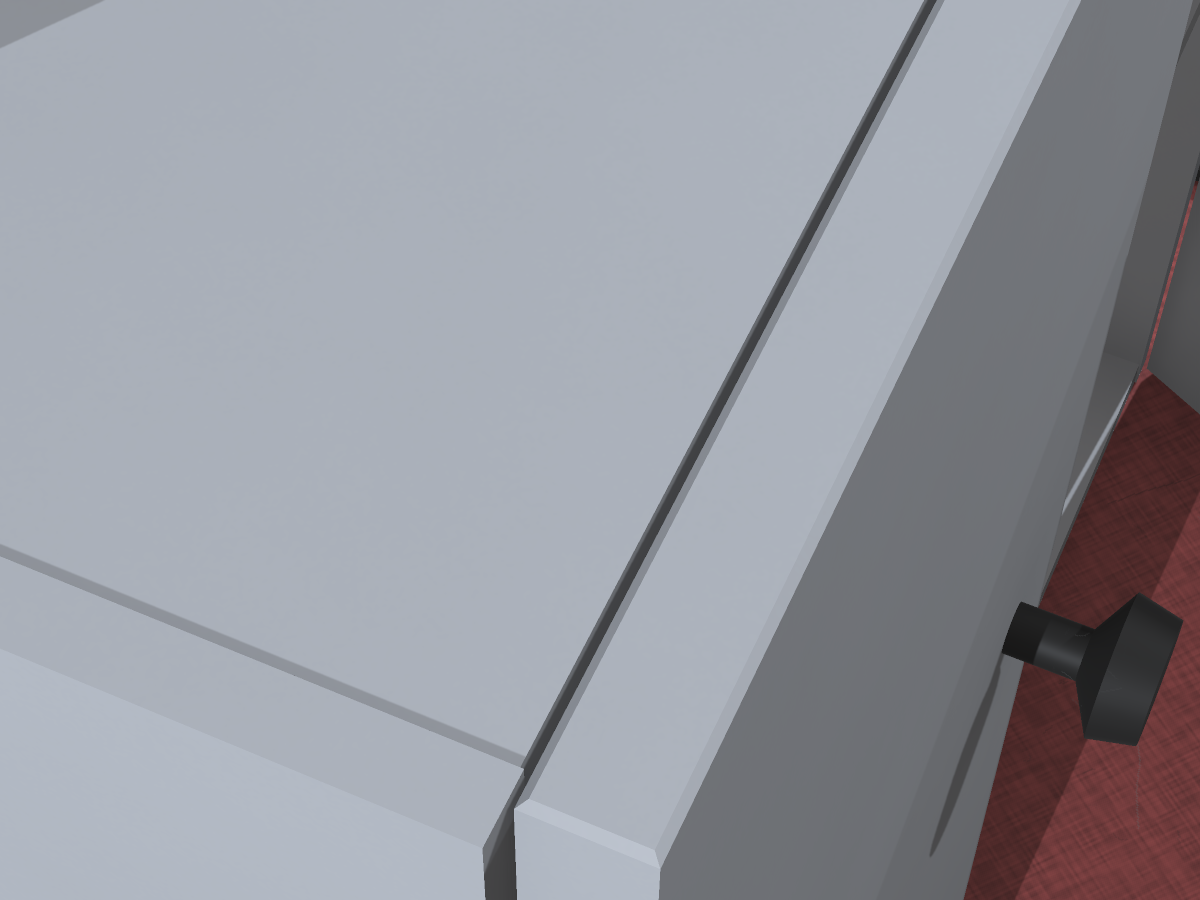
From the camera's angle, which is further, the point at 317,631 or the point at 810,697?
the point at 810,697

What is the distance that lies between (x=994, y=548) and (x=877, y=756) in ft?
0.20

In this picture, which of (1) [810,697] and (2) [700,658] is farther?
(1) [810,697]

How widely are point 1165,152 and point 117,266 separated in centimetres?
50.5

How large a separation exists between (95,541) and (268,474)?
0.02 metres

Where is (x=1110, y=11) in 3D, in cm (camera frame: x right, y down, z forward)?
(5.9, -5.1, 33.5)

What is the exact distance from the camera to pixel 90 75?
299 mm

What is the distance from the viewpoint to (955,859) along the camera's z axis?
59.9 centimetres

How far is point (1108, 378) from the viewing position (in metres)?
0.82

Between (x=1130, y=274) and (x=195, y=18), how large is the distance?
522mm

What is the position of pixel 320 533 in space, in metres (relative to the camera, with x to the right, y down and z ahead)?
(-0.026, 0.008, 0.268)

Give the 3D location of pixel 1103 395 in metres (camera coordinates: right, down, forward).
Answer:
(0.142, -0.015, 0.813)

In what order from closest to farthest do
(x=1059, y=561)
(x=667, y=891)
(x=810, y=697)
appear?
(x=667, y=891) < (x=810, y=697) < (x=1059, y=561)

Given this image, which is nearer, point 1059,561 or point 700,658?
point 700,658

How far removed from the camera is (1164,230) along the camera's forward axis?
0.77 metres

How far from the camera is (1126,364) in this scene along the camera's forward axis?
81.9 cm

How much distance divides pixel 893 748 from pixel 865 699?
0.05 meters

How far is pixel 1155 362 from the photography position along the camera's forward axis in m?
0.82

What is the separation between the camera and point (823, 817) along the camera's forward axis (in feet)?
1.15

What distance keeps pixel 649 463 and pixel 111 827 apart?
0.06 metres

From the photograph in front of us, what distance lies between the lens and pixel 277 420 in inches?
10.82

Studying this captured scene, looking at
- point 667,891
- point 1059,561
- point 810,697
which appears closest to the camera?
point 667,891

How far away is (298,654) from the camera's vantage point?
0.854ft
